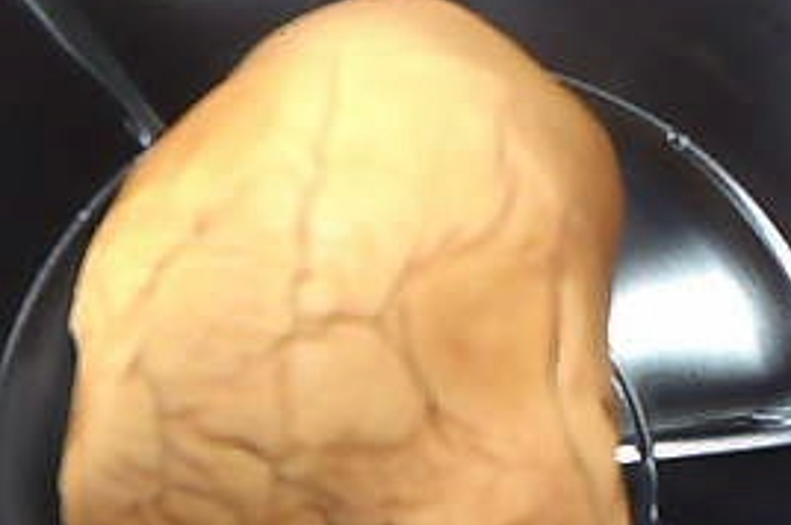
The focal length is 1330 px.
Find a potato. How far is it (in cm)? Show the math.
Position in the image: (352, 514)
Edge pixels: (60, 471), (621, 471)
Span in pixels = 621 - 60 = 561 px
Physical span ≈ 4.1 cm
Distance = focal length * physical span / span in pixels = 1330 * 4.1 / 561 = 9.7 cm
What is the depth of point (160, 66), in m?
0.151
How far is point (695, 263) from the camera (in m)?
0.164
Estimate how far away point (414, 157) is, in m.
0.097
